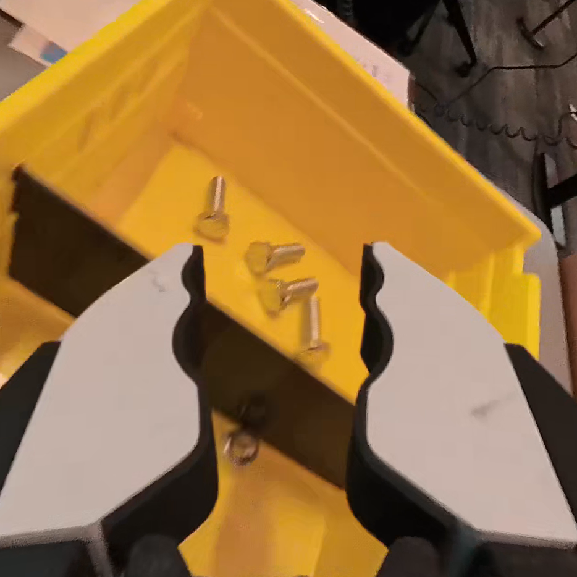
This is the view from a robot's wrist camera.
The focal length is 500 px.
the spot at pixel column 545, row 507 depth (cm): 6.6
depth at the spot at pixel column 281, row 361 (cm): 17.8
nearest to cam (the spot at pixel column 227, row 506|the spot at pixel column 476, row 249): spot at pixel column 227, row 506
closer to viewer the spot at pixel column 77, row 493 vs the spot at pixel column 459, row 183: spot at pixel column 77, row 493
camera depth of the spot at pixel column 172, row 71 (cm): 23.8
